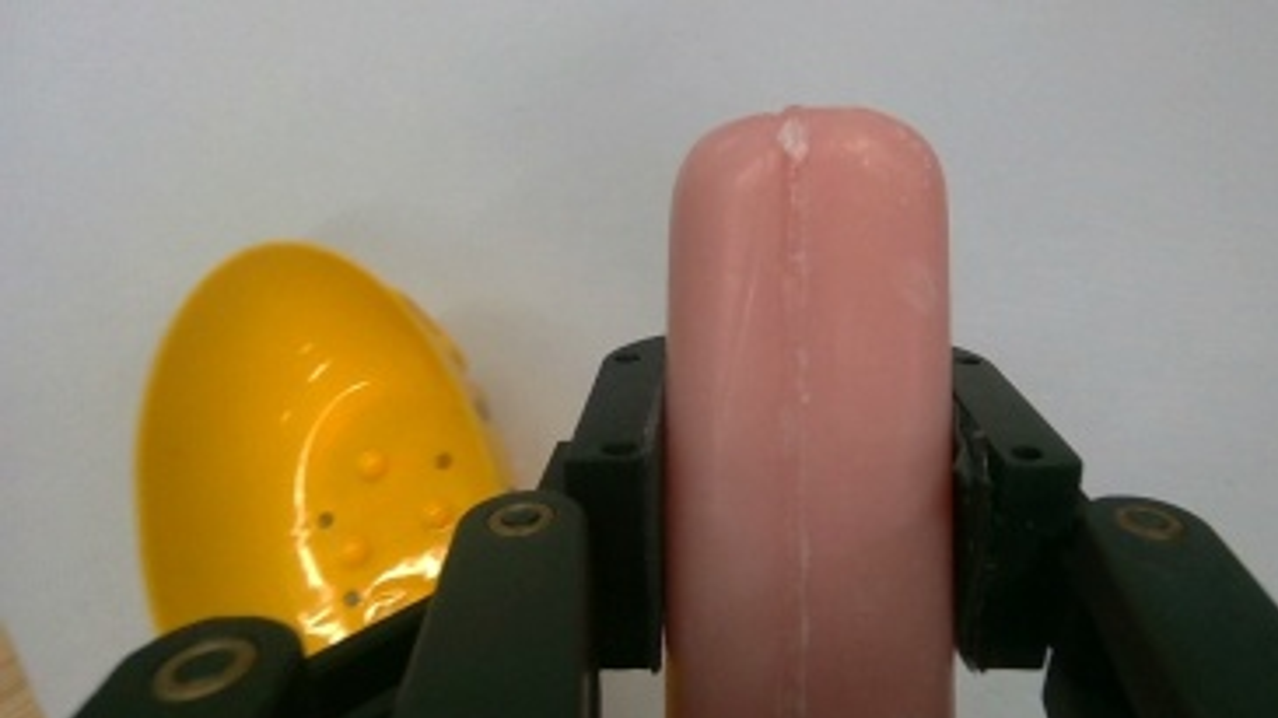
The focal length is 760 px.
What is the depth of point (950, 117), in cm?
23.1
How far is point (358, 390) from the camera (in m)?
0.184
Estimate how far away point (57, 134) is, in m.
0.231
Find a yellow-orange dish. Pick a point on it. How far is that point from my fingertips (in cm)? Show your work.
Where the fingertips would meet: at (810, 434), depth ~ 11.2 cm
Yellow-orange dish: at (316, 464), depth ~ 18.4 cm
Ahead = object depth - fingertip depth = 18.4 - 11.2 = 7.2 cm
Right of the fingertips ~ -11.4 cm
Down from the fingertips ~ 0.9 cm
Straight-line distance = sqrt(ahead**2 + right**2 + down**2) = sqrt(7.2**2 + (-11.4)**2 + 0.9**2) = 13.5 cm
